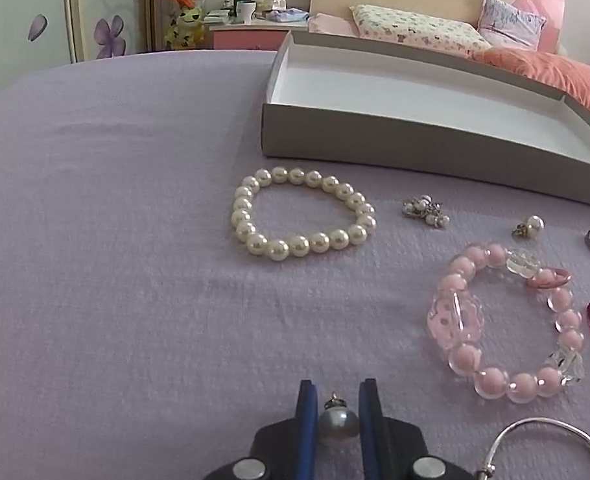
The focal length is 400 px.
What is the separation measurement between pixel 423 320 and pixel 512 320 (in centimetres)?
4.3

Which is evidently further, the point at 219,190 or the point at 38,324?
the point at 219,190

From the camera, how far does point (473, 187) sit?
0.23m

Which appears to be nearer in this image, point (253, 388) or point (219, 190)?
point (253, 388)

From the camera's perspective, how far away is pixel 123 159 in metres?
0.23

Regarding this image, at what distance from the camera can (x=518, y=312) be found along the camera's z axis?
157mm

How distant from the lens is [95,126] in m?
0.27

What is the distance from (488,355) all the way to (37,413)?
175 millimetres

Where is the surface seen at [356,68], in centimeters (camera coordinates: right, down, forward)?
(5.7, -17.4, 37.1)

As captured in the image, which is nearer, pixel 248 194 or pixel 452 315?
pixel 452 315

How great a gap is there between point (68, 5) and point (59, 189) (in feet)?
4.56

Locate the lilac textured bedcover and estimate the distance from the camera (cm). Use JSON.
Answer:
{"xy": [81, 275], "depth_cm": 16.2}

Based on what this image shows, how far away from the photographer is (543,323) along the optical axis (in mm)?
153

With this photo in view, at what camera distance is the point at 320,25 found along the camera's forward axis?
67.25 inches

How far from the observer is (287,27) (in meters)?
1.70

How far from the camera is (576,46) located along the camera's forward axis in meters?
1.91

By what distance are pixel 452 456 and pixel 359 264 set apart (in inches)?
3.57

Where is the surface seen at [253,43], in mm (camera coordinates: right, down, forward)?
(-216, -949, 1754)
